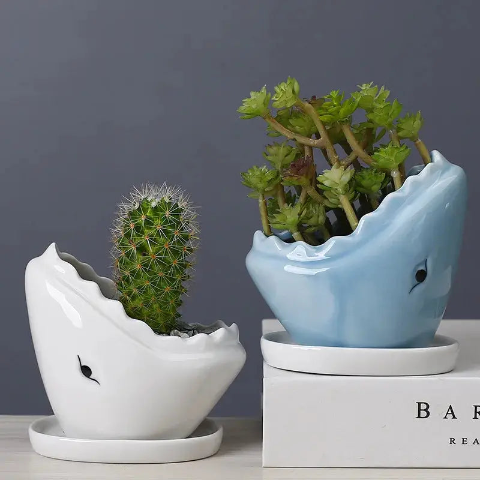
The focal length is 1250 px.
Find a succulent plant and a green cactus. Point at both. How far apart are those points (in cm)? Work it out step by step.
Succulent plant: pixel (326, 138), depth: about 66.4 cm
Green cactus: pixel (154, 254), depth: about 65.5 cm
Difference in the image plane: about 11.0 cm
Depth difference = 66.4 - 65.5 = 0.9 cm
Distance = sqrt(difference in the image plane^2 + depth difference^2) = sqrt(11.0^2 + 0.9^2) = 11.0 cm
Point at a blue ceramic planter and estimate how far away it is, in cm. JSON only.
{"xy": [372, 269], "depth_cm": 63.9}
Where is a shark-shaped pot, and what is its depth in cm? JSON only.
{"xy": [119, 359], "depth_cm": 63.8}
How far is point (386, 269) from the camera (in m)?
0.638
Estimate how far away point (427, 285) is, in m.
0.643
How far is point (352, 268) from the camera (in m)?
0.641
